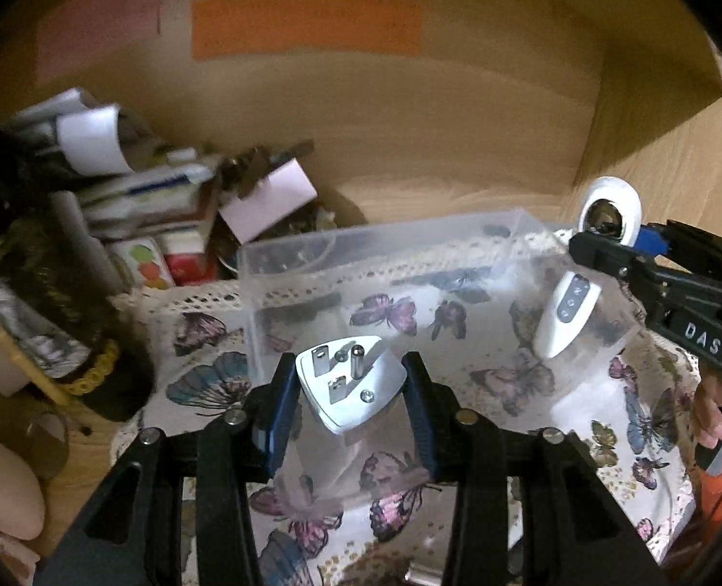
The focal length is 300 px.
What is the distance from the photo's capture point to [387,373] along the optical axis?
10.6 cm

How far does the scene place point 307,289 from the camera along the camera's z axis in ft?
0.762

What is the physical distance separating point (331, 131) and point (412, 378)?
24.0cm

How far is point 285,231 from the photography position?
23.9 cm

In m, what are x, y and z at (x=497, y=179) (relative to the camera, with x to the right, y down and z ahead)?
(0.180, -0.148, 0.341)

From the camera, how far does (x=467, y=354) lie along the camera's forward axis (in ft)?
0.718

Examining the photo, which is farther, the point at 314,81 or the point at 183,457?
the point at 314,81

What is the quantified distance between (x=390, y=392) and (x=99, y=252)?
0.184 meters

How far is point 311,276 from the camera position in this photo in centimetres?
22.6

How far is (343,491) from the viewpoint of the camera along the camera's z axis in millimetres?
144

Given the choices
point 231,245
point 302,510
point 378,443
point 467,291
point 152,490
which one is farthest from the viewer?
point 467,291

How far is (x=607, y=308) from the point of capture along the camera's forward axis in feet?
0.864

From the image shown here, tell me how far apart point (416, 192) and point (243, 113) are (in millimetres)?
205

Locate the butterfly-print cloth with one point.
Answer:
(642, 438)

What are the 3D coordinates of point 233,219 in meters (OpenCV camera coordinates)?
(-0.096, -0.055, 0.204)

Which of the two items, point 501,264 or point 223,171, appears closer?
point 223,171

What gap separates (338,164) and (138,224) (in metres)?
0.198

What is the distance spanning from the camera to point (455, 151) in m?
0.299

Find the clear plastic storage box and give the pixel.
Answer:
(303, 250)

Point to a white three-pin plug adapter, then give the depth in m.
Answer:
(349, 382), 0.102 m
